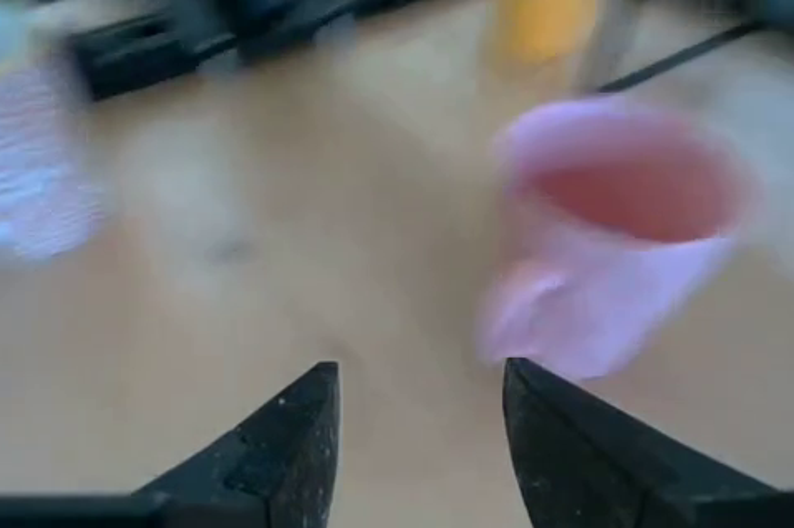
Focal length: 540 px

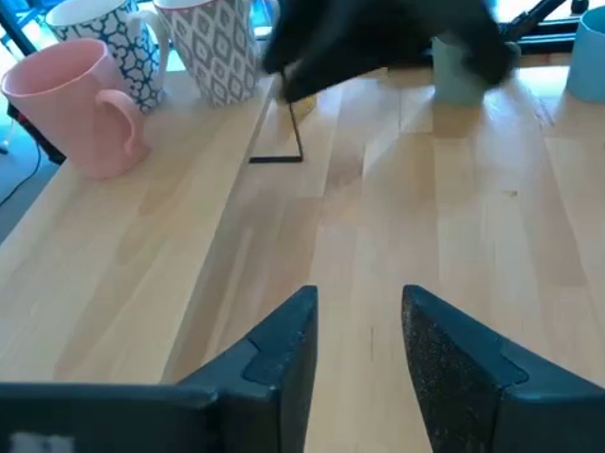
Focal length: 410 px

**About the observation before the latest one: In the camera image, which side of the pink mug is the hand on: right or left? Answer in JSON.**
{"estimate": "left"}

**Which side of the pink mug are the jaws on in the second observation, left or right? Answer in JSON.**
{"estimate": "right"}

